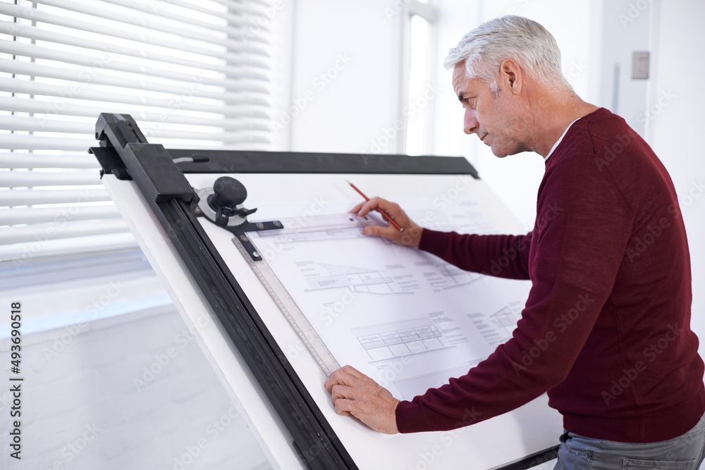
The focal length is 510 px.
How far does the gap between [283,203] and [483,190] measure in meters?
0.71

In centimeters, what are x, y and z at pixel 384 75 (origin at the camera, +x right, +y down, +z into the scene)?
(14, -70, 226)

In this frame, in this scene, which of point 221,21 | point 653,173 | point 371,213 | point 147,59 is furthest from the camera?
point 221,21

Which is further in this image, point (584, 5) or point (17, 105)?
point (584, 5)

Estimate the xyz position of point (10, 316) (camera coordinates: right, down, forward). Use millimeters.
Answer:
(-807, 191, 1213)

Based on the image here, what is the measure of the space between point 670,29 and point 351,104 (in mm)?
1345

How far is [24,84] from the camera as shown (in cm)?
129

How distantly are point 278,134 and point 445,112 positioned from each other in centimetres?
117

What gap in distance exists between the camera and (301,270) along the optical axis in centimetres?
101

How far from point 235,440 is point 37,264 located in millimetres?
845

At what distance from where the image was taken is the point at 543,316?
2.41 ft

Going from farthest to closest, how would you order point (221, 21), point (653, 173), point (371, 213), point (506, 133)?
point (221, 21)
point (371, 213)
point (506, 133)
point (653, 173)

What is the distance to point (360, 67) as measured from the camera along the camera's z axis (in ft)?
7.18

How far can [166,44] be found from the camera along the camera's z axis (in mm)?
1631

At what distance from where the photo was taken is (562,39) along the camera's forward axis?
90.5 inches

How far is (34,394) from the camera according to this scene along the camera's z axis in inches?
48.4

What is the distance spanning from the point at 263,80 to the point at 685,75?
5.65 ft

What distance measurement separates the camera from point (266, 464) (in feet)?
6.03

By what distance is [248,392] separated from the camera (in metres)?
0.78

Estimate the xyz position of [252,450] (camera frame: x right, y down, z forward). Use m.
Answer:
(-0.35, 0.75, 1.79)

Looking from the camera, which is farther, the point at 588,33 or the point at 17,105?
the point at 588,33

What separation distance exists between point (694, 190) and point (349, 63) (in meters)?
1.52
